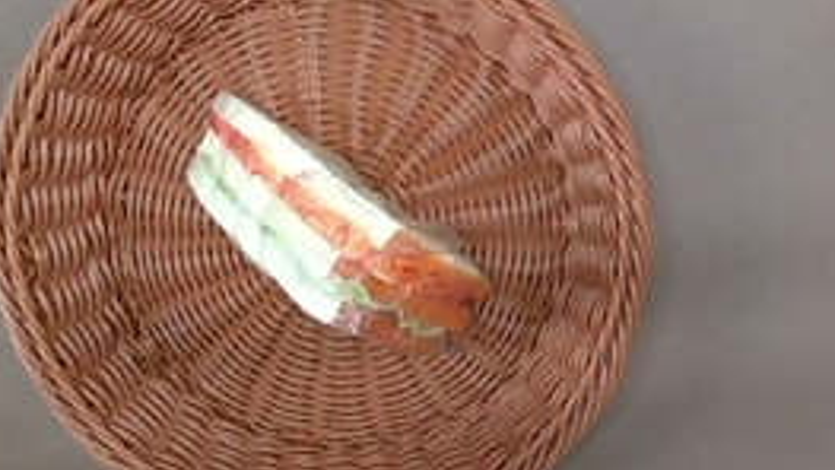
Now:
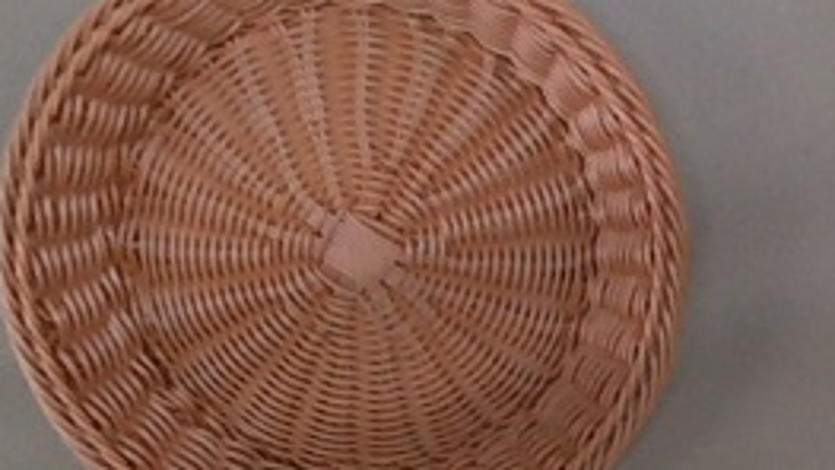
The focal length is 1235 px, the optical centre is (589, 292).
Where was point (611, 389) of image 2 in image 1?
[560, 394]
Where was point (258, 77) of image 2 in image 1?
[262, 51]
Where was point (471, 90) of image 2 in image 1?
[464, 90]
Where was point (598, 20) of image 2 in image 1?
[595, 40]
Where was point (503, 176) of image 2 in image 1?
[484, 176]
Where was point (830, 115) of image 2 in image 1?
[805, 160]
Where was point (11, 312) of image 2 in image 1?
out of view
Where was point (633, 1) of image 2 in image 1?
[630, 26]
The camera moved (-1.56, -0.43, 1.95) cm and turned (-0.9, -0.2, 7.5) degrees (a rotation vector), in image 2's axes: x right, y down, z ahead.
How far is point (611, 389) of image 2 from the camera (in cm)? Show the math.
Same point in image 1: (560, 394)
Lens distortion: small
Corrected for the turn = (560, 394) rotated by (0.9, 0.2, -7.5) degrees = (577, 377)
Disparity in x = 577 - 611 = -34 px
Pixels from centre = 577 - 589 = -12 px
Depth = (focal length * move right - pixels from centre * move ahead) / disparity = (1235 * (-1.56) - (-12) * 1.95) / (-34) = (-1926.6 - (-23.4)) / (-34) = -1903.2 / (-34) = 56.0 cm
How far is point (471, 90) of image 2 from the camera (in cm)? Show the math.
Same point in image 1: (464, 90)
Lens distortion: small
Corrected for the turn = (464, 90) rotated by (0.9, 0.2, -7.5) degrees = (441, 88)
Disparity in x = 441 - 471 = -30 px
Pixels from centre = 441 - 589 = -148 px
Depth = (focal length * move right - pixels from centre * move ahead) / disparity = (1235 * (-1.56) - (-148) * 1.95) / (-30) = (-1926.6 - (-288.6)) / (-30) = -1638 / (-30) = 54.6 cm
